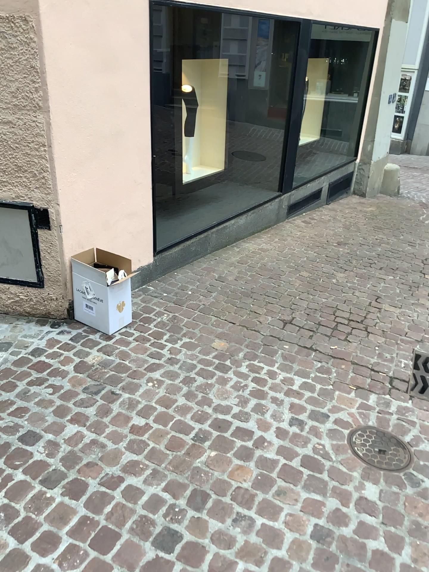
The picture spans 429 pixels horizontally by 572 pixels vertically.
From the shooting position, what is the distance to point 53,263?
2865mm

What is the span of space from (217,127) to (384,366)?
2.65 meters

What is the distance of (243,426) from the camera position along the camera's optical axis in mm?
2254

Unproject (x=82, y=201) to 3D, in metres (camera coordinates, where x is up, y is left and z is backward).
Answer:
(0.47, 0.77, -2.81)

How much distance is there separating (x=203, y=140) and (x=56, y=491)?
3.27 m

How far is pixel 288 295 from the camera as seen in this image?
364 centimetres

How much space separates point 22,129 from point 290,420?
2.06m

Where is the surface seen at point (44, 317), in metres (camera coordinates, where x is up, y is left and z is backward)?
(-0.24, 1.07, -3.03)

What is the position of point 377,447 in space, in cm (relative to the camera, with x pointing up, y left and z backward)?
(-78, -76, -221)

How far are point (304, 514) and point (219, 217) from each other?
300cm

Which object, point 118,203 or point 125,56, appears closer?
point 125,56

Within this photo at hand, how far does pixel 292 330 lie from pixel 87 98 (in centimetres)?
189

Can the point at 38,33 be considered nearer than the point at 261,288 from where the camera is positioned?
Yes

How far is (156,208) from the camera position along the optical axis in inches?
180

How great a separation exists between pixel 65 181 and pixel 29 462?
1482mm

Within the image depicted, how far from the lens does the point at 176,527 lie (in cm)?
174

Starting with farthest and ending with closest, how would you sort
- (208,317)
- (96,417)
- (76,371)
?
(208,317) → (76,371) → (96,417)

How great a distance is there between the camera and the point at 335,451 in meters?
2.15

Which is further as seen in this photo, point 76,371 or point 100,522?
point 76,371

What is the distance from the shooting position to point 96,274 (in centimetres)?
282

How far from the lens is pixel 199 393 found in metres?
2.46

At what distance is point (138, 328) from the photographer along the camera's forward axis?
300 cm

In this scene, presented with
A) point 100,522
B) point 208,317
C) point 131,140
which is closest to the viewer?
point 100,522
